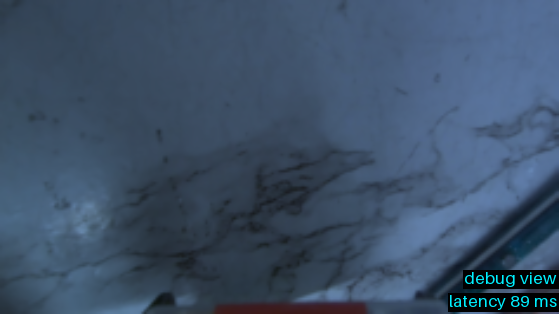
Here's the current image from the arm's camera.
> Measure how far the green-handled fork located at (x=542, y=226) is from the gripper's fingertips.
10.6 centimetres
